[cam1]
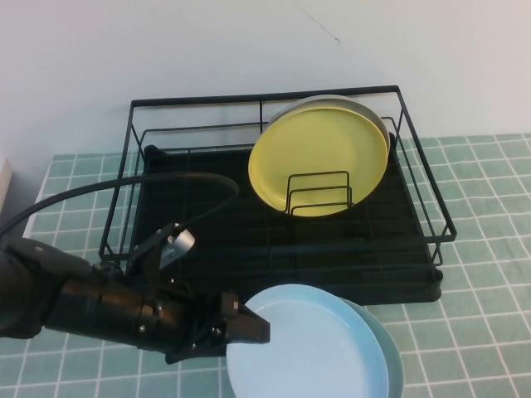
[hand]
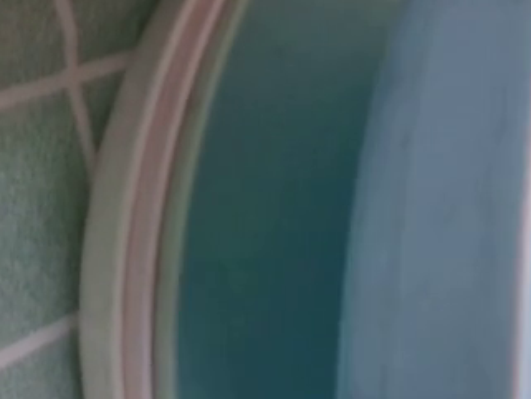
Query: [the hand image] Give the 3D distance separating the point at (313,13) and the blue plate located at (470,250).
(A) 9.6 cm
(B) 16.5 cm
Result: A
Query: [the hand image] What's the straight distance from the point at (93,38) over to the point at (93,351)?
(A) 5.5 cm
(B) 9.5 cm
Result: A
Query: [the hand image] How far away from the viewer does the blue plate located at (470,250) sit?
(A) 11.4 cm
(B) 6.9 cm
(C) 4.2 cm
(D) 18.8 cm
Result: A
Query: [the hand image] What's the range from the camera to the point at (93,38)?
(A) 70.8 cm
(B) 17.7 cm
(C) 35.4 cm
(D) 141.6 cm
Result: B
